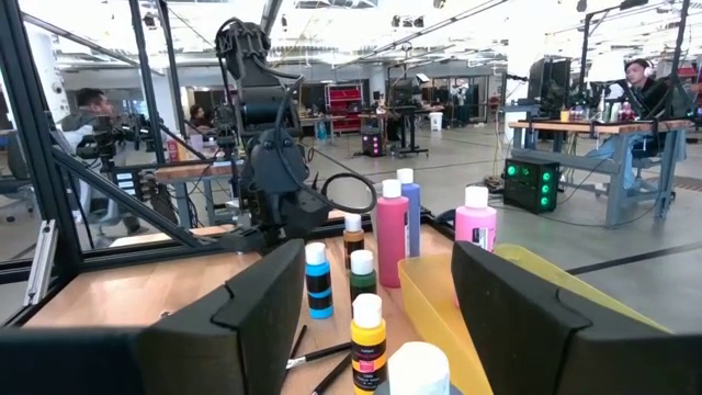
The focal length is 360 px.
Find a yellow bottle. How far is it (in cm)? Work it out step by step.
Position in the image: (369, 334)
Opposite edges: (352, 344), (385, 343)
Size in the image = √((385 - 352)² + (344 - 343)²) = 33 px
True size ≈ 3.1 cm
Distance = focal length × true size / size in the image = 360 × 3.1 / 33 = 33.8 cm
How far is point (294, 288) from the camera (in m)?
0.092
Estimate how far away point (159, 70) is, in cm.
360.3
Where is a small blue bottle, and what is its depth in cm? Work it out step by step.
Position in the image: (318, 275)
Opposite edges: (315, 242), (322, 319)
Size in the image = √((322 - 315)² + (319 - 242)²) = 77 px
True size ≈ 10.5 cm
Distance = focal length × true size / size in the image = 360 × 10.5 / 77 = 49.1 cm
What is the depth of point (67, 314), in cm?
52.4
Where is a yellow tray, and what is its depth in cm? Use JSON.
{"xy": [432, 311], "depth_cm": 37.1}
